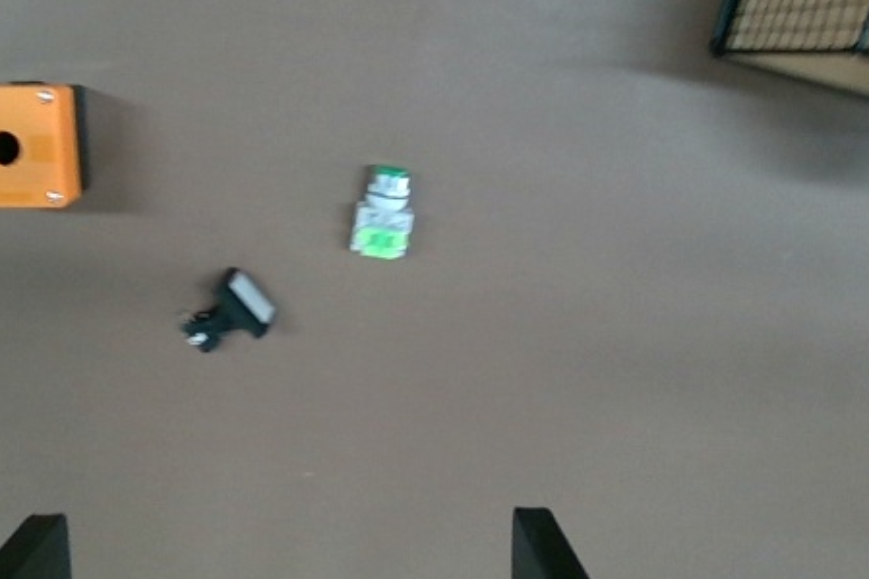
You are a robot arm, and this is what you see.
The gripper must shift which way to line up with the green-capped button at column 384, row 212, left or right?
right
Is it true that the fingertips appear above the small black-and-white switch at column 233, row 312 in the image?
no
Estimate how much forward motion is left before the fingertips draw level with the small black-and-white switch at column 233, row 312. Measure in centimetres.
37.5 cm
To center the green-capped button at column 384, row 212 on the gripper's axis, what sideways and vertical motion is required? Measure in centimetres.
right: 3.9 cm, up: 5.3 cm
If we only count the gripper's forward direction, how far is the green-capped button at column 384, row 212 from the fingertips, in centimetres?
37.7 cm
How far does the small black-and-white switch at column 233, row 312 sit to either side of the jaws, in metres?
left: 0.069 m
